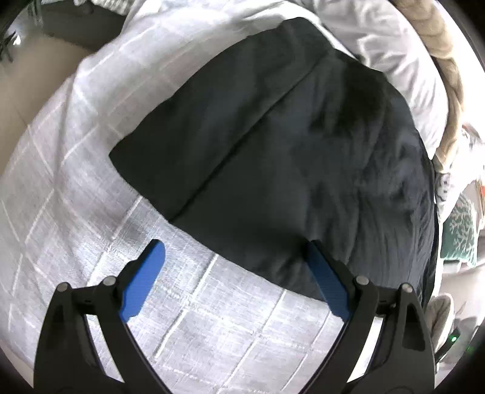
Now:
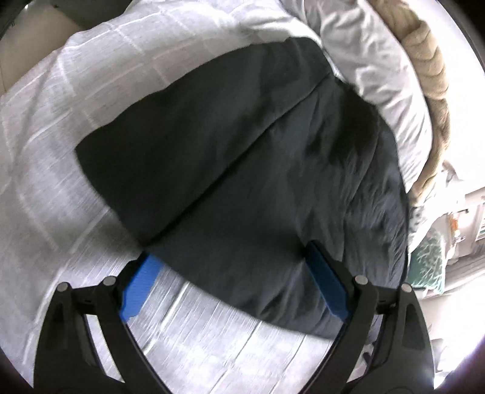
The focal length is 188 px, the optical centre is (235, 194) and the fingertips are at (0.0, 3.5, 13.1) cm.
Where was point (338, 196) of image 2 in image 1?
[348, 166]
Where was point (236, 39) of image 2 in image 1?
[232, 34]
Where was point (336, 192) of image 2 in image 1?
[346, 162]
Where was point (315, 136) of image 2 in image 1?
[319, 112]
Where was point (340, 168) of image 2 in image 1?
[348, 139]
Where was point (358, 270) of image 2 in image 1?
[376, 240]
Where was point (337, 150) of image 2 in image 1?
[342, 123]
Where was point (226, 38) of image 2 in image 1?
[222, 35]
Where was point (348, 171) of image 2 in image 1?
[357, 141]
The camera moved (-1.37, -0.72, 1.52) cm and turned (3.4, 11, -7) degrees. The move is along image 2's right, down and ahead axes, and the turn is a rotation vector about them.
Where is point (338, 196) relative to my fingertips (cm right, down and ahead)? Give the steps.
In image 1: (348, 166)
Lens distortion: too large to triangulate
Depth by eye ≈ 14.8 cm
Right of the camera ≈ 9.1 cm
Down from the camera ≈ 0.2 cm
Offset = (right, down, depth) - fingertips = (9.1, 0.2, 14.8) - (0.0, 3.5, 13.1) = (9.1, -3.3, 1.7) cm
Would the fingertips close on that exact spot? no
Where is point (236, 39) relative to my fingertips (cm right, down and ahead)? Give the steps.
In image 1: (232, 34)
Lens distortion: too large to triangulate
Depth by eye ≈ 15.4 cm
Right of the camera ≈ 0.2 cm
Down from the camera ≈ -17.2 cm
Offset = (right, down, depth) - fingertips = (0.2, -17.2, 15.4) - (0.0, 3.5, 13.1) = (0.2, -20.7, 2.3) cm
Would the fingertips close on that exact spot? no
